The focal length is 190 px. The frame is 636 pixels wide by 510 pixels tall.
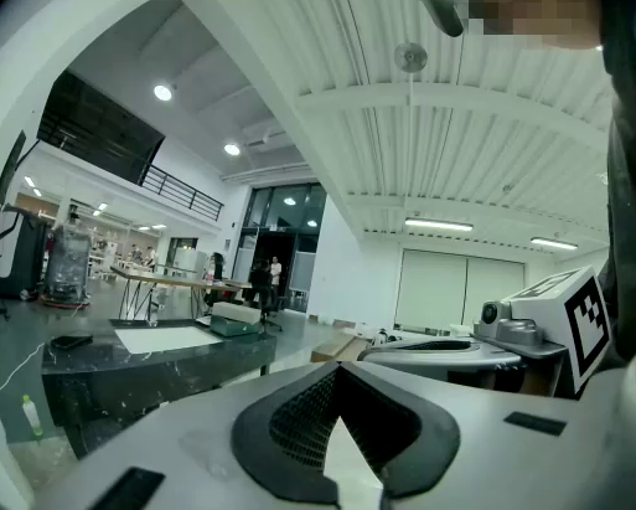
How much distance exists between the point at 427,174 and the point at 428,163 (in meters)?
0.245

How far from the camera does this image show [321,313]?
15.784ft

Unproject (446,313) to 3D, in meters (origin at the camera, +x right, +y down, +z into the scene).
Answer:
(3.311, 1.469, 4.022)

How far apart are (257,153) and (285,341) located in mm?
5957

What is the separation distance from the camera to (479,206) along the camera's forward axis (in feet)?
8.192

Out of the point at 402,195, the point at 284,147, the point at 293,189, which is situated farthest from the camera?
the point at 293,189

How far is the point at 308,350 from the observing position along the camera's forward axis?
285.4 centimetres

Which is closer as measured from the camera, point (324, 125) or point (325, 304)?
point (324, 125)

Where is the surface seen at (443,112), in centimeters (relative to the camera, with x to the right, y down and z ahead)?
(110.5, -134.5, 128.6)

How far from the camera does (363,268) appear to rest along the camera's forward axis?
4772 millimetres

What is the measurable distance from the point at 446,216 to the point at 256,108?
519.6 cm

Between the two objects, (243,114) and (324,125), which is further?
(243,114)

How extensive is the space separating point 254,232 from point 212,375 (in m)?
6.211

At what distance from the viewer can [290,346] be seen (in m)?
2.627

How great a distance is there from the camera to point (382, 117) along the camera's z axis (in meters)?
1.601

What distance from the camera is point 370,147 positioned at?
6.843 ft

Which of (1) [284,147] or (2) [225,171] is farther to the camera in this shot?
(2) [225,171]

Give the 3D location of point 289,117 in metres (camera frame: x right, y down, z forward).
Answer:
(-0.284, -1.291, 1.562)

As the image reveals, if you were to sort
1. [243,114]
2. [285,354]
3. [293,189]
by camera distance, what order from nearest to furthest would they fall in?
[285,354] → [243,114] → [293,189]

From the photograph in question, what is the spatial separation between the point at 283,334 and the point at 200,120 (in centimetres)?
619.6

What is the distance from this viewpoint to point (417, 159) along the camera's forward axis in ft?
6.680

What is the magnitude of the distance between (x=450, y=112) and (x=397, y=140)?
2.174 feet

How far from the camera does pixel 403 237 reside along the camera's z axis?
4.672 meters
